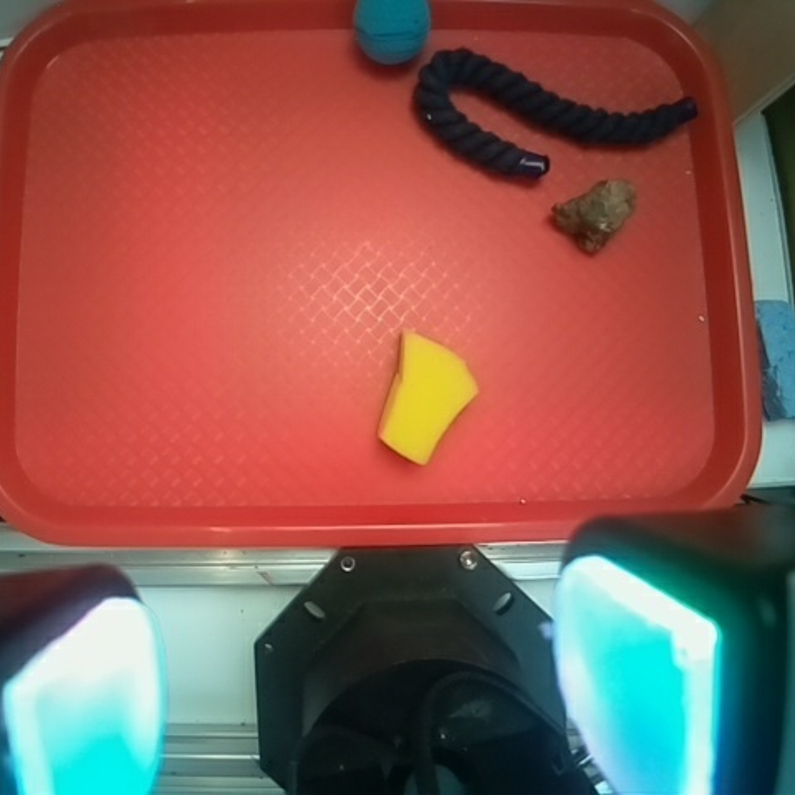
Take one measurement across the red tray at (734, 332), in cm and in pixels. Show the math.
Real size ≈ 26.5 cm
Opposite edges: (365, 62), (365, 544)
Size in the image = 544 - 62 = 482 px
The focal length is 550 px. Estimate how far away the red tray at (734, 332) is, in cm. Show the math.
Distance from the camera = focal length · real size / size in the image = 550 · 26.5 / 482 = 30.2 cm
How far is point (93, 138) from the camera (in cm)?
29.7
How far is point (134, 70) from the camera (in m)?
0.30
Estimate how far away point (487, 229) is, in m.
0.30
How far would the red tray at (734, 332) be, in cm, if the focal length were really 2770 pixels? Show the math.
Distance from the camera = focal length · real size / size in the image = 2770 · 26.5 / 482 = 152.3 cm
